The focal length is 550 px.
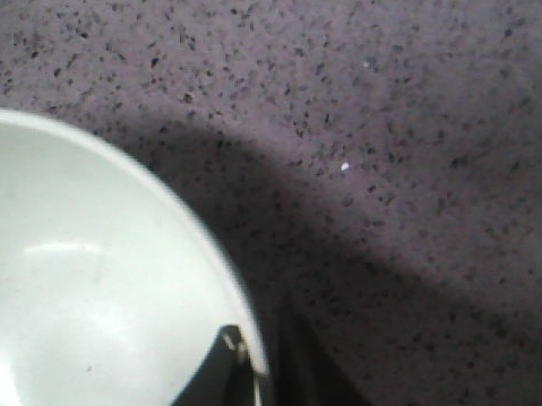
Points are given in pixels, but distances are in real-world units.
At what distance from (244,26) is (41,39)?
0.07 m

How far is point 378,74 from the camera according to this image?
15.6 cm

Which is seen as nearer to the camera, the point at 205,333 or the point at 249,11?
the point at 205,333

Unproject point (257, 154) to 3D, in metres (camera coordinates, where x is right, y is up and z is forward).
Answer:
(-0.004, 0.014, 0.160)

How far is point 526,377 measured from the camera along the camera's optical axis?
5.57 inches

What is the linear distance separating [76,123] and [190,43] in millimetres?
43

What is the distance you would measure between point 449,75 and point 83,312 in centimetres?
12.1

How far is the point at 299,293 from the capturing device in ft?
0.50

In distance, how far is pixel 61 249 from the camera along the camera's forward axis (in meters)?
0.15

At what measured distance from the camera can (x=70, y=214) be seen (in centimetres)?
14.8

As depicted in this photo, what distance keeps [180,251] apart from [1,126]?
5.0 cm

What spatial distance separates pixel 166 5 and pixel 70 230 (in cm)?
7.3

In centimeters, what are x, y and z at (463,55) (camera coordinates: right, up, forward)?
(5.2, 4.0, 15.3)

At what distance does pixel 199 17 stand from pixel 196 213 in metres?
0.06

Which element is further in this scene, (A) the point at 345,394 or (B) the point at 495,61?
(B) the point at 495,61

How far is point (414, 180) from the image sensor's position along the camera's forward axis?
15.1 centimetres

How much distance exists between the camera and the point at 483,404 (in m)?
0.14

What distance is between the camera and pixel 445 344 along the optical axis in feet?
0.48

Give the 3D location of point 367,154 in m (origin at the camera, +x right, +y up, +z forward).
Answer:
(0.027, 0.013, 0.154)

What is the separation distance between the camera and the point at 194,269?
14.1cm

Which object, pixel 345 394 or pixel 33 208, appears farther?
pixel 33 208
